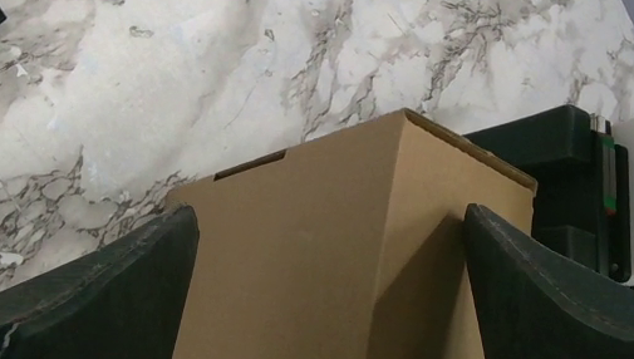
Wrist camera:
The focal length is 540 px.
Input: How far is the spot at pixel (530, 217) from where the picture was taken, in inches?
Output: Estimated at 6.6 inches.
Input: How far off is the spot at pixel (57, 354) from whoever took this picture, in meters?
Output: Close to 0.082 meters.
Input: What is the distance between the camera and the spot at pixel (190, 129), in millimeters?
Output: Close to 301 millimeters.
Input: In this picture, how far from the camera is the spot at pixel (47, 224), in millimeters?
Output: Maybe 258 millimeters.
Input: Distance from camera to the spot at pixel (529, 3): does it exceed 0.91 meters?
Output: no
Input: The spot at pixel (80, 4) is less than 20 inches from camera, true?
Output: yes
